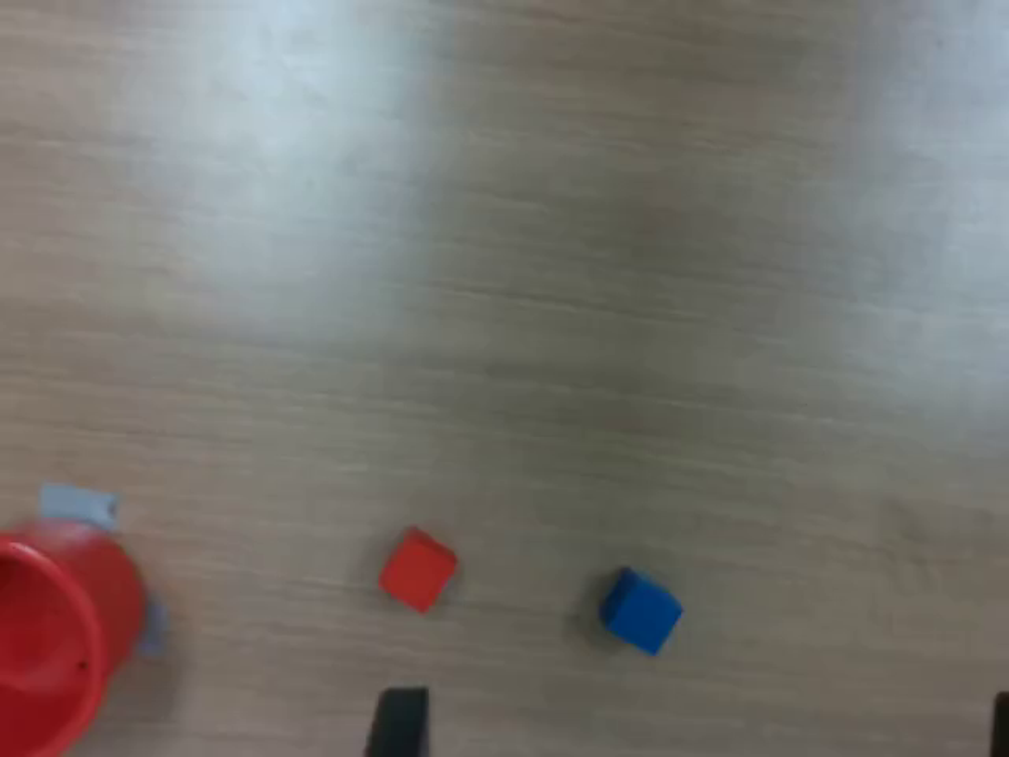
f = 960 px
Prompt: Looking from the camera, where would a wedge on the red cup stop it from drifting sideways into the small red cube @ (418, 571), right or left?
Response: right

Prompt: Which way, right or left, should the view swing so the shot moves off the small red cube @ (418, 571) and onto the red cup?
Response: left

